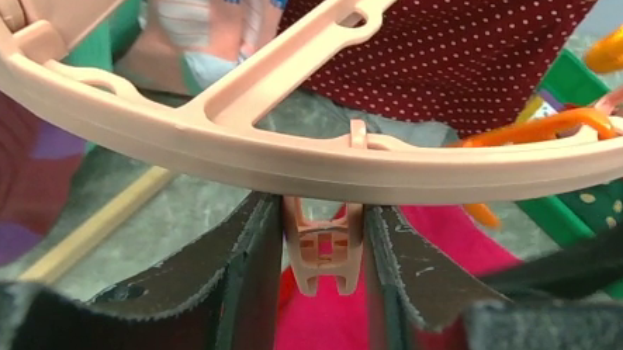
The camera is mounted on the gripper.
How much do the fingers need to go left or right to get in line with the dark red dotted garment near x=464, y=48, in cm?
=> right by 11.4
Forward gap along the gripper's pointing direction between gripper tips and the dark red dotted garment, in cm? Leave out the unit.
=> 31.7
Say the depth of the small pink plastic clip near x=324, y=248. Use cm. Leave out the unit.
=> 13.2
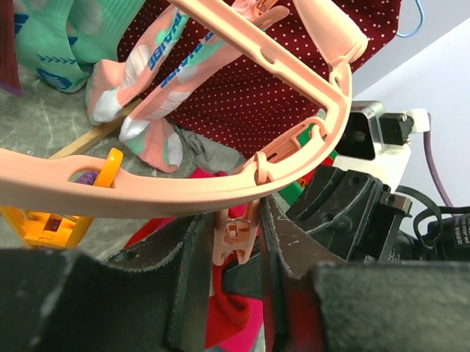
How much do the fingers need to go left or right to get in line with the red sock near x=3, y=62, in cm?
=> left by 29.9
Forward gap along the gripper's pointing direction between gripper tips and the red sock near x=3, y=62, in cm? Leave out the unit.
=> 25.2
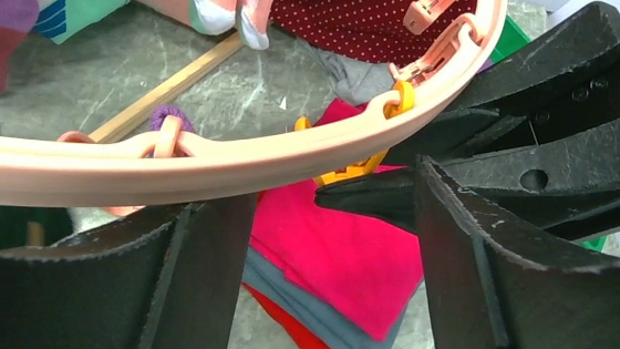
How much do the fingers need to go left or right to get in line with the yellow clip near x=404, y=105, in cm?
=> right by 2.1
